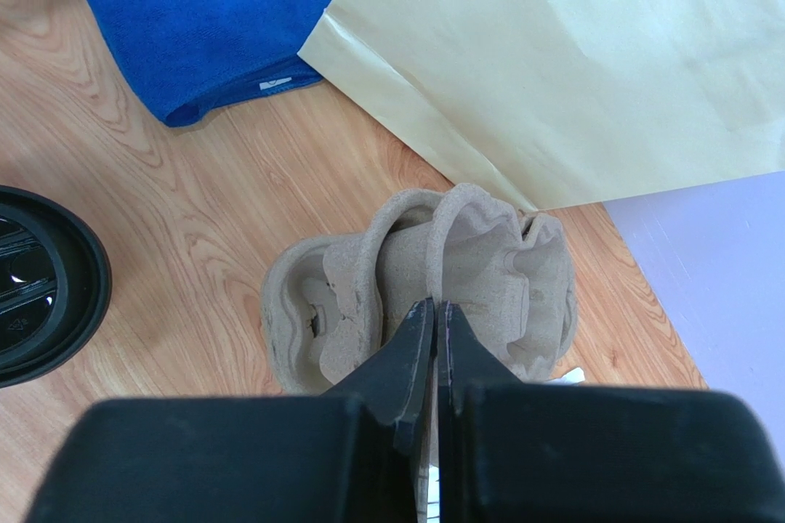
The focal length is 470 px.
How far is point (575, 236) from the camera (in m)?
0.462
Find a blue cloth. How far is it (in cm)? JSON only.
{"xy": [205, 51], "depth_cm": 30.2}
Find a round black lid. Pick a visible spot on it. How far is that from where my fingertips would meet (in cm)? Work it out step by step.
Where the fingertips would meet: at (431, 313), depth ≈ 14.9 cm
Round black lid: at (41, 256), depth ≈ 19.8 cm
Ahead = object depth - fingertip depth = 19.8 - 14.9 = 4.9 cm
Right of the fingertips ≈ -16.7 cm
Down from the fingertips ≈ -1.8 cm
Distance = sqrt(ahead^2 + right^2 + down^2) = sqrt(4.9^2 + (-16.7)^2 + (-1.8)^2) = 17.5 cm
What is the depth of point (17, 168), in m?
0.282
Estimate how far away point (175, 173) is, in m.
0.318
